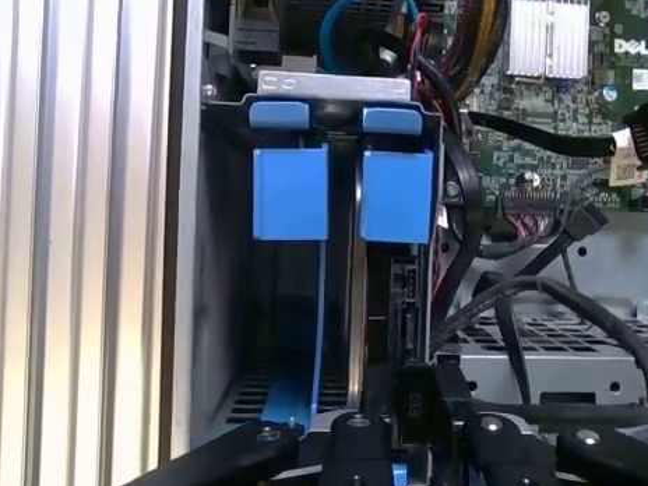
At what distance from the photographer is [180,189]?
0.480ft

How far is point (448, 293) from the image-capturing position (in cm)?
21.3

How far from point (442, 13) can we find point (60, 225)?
0.237 metres

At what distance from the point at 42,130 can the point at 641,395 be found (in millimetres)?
325

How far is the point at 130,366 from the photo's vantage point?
0.319 metres

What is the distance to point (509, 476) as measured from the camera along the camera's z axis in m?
0.091

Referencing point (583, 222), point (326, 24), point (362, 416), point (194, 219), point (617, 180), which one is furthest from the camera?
point (583, 222)

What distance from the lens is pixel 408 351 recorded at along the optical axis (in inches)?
6.57

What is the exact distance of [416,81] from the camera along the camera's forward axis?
207 millimetres

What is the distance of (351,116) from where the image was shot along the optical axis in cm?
16.1

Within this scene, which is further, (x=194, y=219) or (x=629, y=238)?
(x=629, y=238)

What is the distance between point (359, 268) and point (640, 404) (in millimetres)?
146

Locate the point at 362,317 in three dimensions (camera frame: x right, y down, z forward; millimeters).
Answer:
(12, 22, 167)

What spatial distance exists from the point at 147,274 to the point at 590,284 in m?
0.252

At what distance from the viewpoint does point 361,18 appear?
226 millimetres

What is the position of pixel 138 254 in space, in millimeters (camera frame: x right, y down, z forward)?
(-102, 6, 316)

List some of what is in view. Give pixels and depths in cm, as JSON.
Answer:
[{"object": "small black plug", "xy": [412, 391], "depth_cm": 15.5}]

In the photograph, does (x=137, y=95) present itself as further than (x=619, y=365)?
Yes
